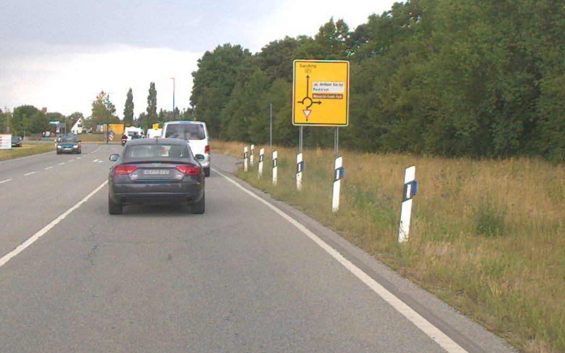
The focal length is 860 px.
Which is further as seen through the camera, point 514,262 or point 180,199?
point 180,199

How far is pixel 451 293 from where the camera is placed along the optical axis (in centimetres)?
844

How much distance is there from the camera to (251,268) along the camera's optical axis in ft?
32.4

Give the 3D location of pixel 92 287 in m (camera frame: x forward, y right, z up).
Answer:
(8.44, -1.87, -1.04)

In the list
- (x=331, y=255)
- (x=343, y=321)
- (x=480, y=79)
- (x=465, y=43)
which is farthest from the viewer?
(x=480, y=79)

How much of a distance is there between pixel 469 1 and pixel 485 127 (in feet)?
20.6

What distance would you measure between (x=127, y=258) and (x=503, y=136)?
89.4ft

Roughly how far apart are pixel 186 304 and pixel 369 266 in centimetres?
306

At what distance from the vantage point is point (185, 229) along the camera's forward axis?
13706 mm

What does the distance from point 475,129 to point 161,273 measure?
27.7m

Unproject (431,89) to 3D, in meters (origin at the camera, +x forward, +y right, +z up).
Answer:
(41.41, 7.03, 3.95)

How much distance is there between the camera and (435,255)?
10.8 m

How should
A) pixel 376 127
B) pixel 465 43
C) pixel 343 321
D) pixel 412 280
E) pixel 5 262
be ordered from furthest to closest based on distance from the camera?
pixel 376 127
pixel 465 43
pixel 5 262
pixel 412 280
pixel 343 321

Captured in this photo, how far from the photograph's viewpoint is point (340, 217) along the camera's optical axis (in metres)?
15.5

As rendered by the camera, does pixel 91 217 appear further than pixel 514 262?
Yes

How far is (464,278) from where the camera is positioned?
9.01 m

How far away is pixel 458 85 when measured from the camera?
3508 centimetres

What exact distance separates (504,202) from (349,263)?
6.99 meters

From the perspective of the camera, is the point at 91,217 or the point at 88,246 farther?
the point at 91,217

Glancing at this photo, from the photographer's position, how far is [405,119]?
48.7 meters

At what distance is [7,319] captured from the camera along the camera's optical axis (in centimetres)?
701

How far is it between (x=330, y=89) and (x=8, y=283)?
32863 mm

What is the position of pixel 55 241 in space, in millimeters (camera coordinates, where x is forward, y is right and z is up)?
(12054, -3213, -887)
